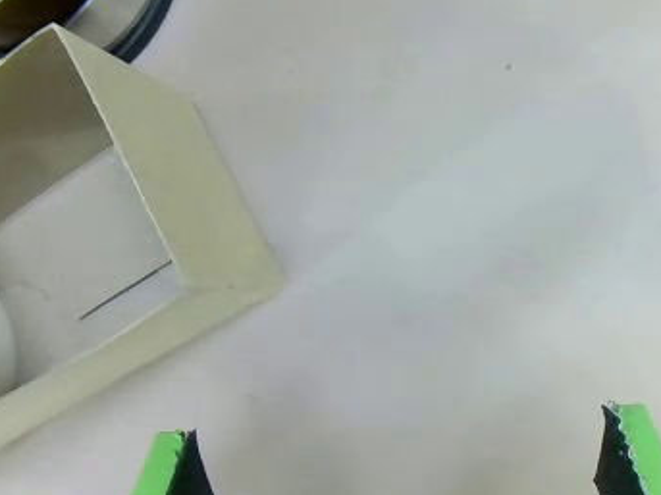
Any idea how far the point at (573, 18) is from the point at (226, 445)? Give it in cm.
roughly 20.6 centimeters
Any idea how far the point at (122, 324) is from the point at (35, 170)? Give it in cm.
roughly 7.0 centimeters
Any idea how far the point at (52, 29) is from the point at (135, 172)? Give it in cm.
roughly 4.9 centimeters
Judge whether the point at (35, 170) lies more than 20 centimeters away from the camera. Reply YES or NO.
YES
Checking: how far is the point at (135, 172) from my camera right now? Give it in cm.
The depth is 17.7 centimeters.
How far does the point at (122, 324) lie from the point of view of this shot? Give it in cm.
Depth: 26.8 centimeters.
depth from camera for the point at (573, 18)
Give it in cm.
Depth: 24.0 centimeters.
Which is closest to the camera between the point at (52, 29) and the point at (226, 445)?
The point at (52, 29) is closer to the camera.
